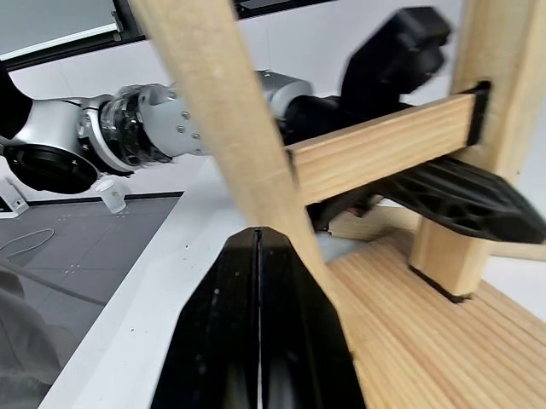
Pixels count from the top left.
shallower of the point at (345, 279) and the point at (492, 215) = point at (492, 215)
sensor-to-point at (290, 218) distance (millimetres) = 119
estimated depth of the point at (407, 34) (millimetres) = 108
